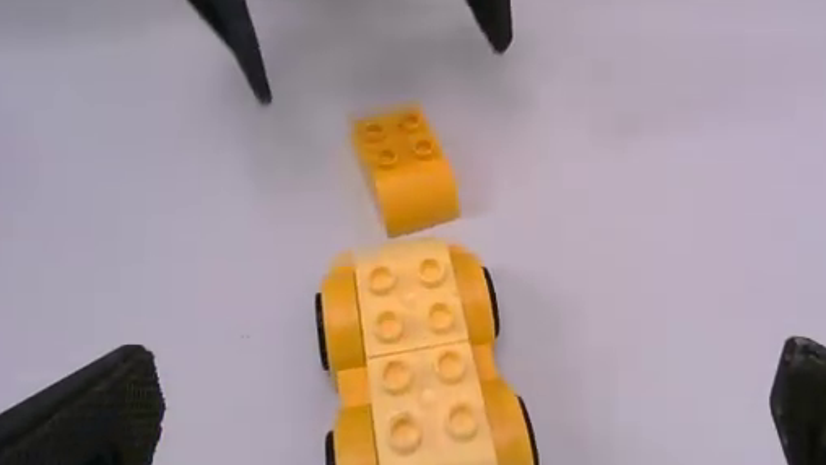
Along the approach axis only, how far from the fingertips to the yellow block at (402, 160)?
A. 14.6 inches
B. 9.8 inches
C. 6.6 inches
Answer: C
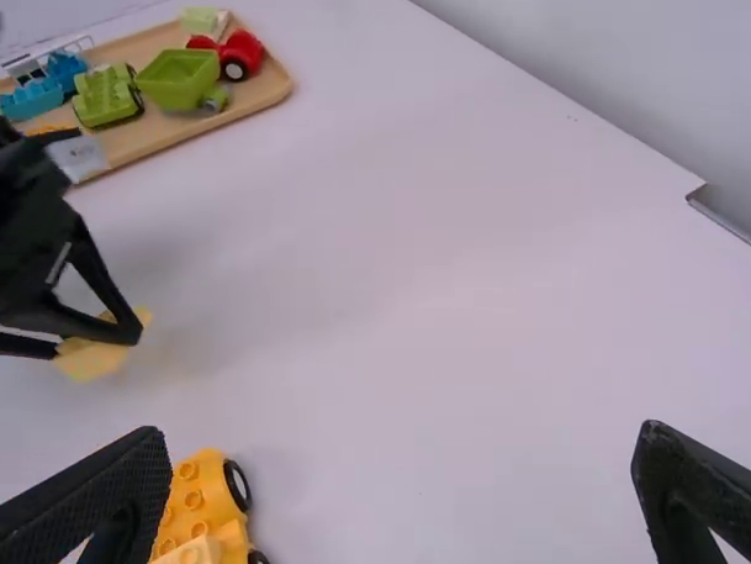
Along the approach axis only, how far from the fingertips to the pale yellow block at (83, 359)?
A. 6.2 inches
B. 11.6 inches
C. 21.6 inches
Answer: A
